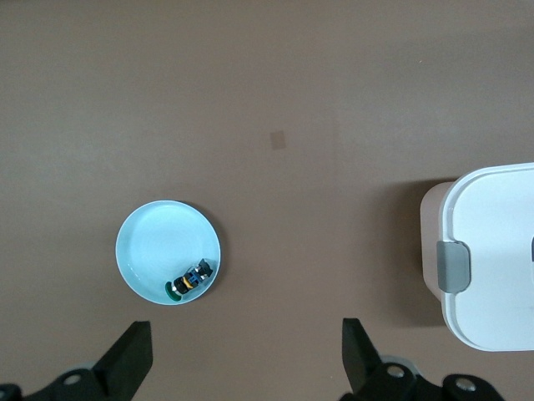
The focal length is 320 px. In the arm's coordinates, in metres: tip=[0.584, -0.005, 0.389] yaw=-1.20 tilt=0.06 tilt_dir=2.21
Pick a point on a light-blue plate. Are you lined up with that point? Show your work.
Light-blue plate: pixel (165, 237)
Going straight down, the gripper lands at: (277, 216)
Error right in the image ≈ -0.199 m
Error up in the image ≈ -0.035 m
Image right, in the arm's axes = (cos(yaw), sin(yaw)) = (cos(-1.20), sin(-1.20)) = (0.362, -0.932)
Image up, in the arm's axes = (-sin(yaw), cos(yaw)) = (0.932, 0.362)
Move = error right × image right + error up × image up = -0.199 × (0.362, -0.932) + (-0.035) × (0.932, 0.362) = (-0.105, 0.173) m
New position = tip + move = (0.584, -0.005) + (-0.105, 0.173) = (0.479, 0.168) m
Length of the move = √((-0.105)² + 0.173²) = 0.202 m
Lined up (within 0.02 m)? 0.202 ≥ 0.02, so no
